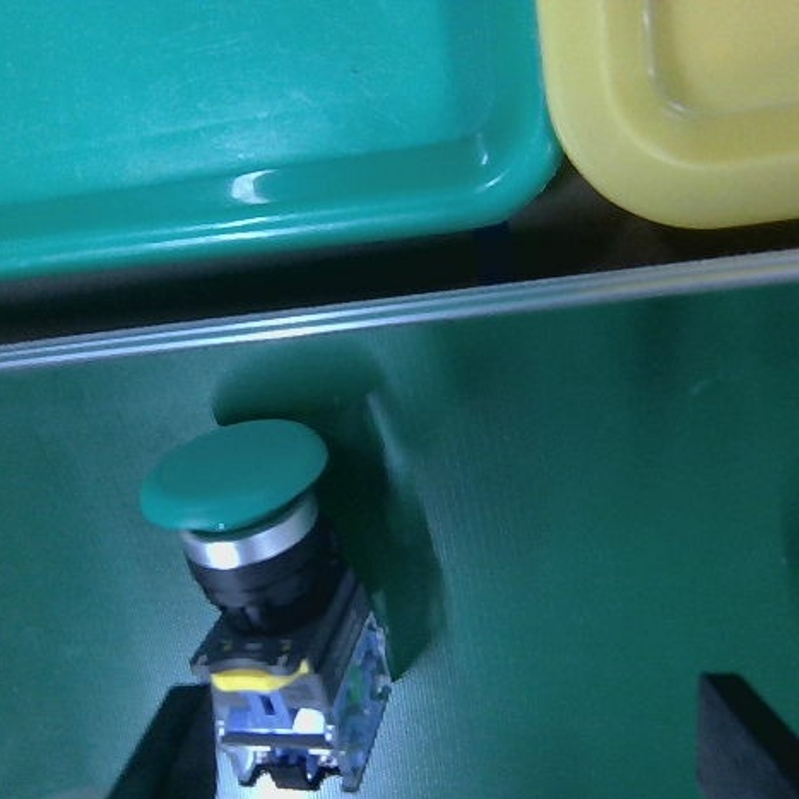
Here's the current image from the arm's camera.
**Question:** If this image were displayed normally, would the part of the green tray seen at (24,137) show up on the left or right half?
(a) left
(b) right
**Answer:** (a)

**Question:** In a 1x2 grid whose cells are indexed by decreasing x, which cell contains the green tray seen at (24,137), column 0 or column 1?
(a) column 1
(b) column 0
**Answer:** (a)

